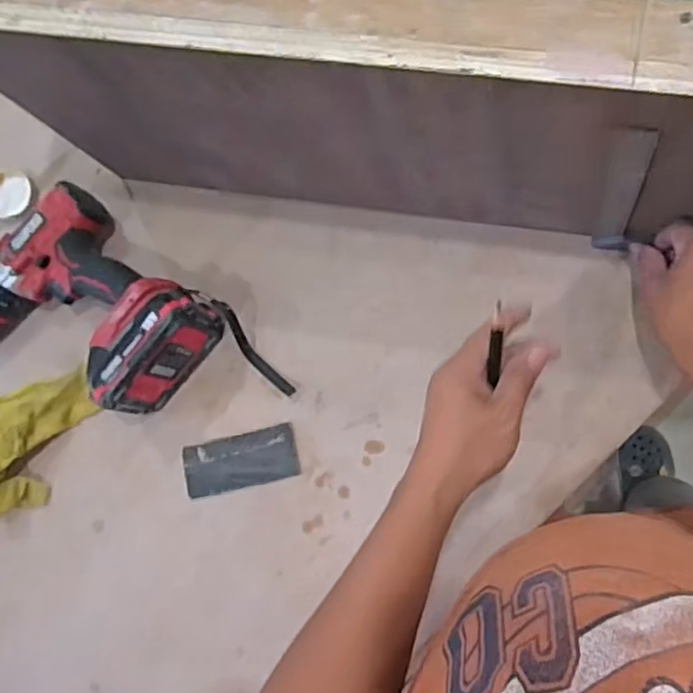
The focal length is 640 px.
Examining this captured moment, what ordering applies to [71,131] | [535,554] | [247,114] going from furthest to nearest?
[71,131], [247,114], [535,554]

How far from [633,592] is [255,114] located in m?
0.415

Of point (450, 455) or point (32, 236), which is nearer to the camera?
point (450, 455)

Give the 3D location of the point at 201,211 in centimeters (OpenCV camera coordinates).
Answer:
(-13.5, -13.2, 68.5)

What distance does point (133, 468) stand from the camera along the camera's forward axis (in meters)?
0.665

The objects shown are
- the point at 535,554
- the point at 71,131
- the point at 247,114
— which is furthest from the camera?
the point at 71,131

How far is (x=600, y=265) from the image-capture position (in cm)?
57.5

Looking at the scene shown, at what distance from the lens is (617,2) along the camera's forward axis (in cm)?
36.9

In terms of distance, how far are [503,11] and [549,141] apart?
0.287 feet

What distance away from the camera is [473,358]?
42.5 centimetres

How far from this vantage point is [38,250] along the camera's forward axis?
67.4cm

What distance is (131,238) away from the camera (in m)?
0.714

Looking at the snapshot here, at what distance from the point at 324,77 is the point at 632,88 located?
190mm

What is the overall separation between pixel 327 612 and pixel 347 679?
1.61 inches

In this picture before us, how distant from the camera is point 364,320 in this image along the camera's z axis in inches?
24.50

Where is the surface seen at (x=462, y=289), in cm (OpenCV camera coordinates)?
(11.6, -5.3, 60.0)

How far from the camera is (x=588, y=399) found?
1.793ft

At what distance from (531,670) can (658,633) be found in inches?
2.63

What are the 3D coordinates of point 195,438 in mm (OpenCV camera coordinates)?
(-140, 93, 654)

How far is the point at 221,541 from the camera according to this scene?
626 mm

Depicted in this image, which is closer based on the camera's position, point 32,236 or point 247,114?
point 247,114

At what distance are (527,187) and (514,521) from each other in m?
0.290
